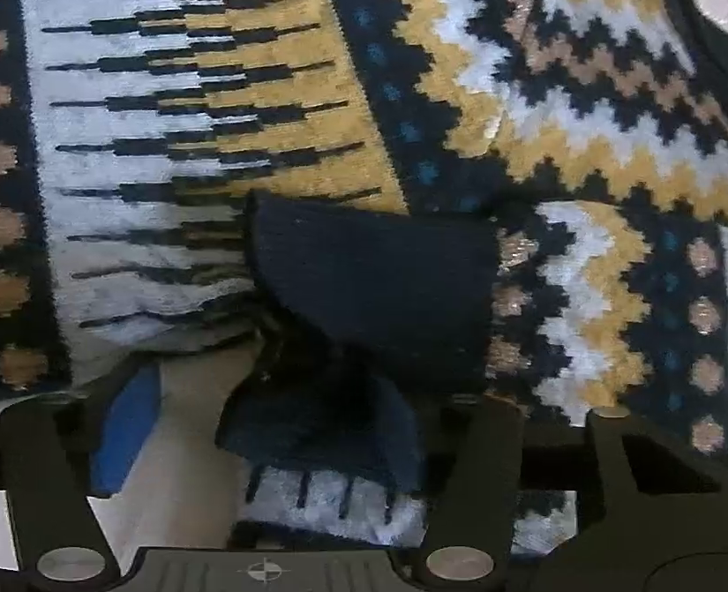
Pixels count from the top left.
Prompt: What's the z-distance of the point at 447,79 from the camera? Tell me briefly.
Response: Roughly 17.6 cm from the viewpoint.

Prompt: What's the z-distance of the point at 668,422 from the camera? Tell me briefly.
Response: Roughly 16.6 cm from the viewpoint.

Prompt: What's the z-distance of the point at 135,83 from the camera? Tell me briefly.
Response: Roughly 14.8 cm from the viewpoint.

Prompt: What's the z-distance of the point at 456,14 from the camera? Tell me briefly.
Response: Roughly 18.5 cm from the viewpoint.

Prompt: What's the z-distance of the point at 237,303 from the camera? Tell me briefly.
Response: Roughly 14.3 cm from the viewpoint.

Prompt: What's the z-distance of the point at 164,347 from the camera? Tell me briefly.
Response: Roughly 13.9 cm from the viewpoint.

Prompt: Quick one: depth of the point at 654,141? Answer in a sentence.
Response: The camera is 19.3 cm from the point at 654,141.

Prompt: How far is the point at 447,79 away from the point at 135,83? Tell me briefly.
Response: About 8.5 cm, straight-line.

